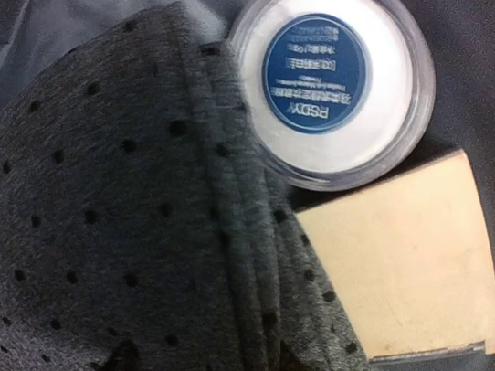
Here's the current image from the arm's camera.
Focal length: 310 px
Query: With a gradient filter shading the upper part of the frame, which of the beige card near [396, 274] or the round jar near [331, 82] receives heavier shading?
Result: the round jar
Query: From which side should air be blown at the round jar near [331, 82] to move it toward the photo's middle, right or left?
Result: right
Query: If you faced the camera, which of your ears, left or right, would be nearer to the white lid near [383, 132]?
Result: left
Query: Would a sideways shift to the camera's left take the gripper away from or toward the white lid near [383, 132]?
Result: away from
